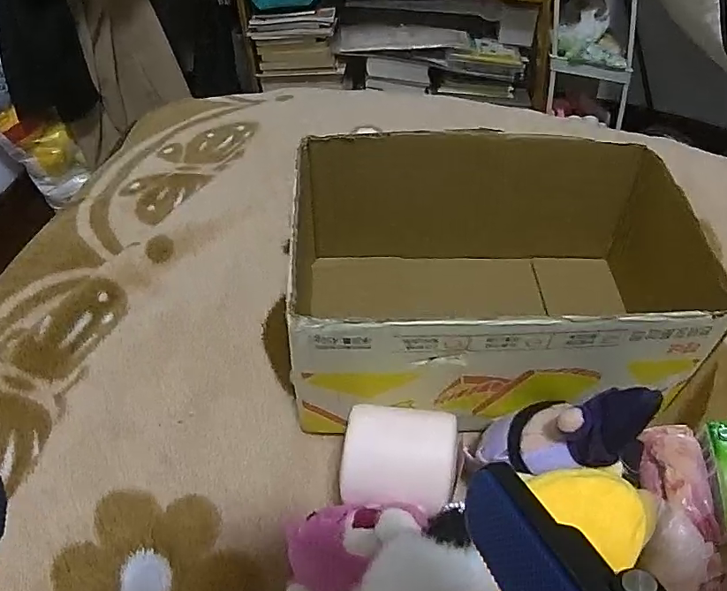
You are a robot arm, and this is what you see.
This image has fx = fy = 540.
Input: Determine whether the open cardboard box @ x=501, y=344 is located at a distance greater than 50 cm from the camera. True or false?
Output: false
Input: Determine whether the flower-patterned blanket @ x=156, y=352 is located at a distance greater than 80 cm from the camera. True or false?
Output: false
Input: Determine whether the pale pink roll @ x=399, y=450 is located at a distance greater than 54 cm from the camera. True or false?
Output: false
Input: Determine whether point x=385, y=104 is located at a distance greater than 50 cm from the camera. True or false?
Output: true
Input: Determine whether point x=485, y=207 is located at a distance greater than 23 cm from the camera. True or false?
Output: true
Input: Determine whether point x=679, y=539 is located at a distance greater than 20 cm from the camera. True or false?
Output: true
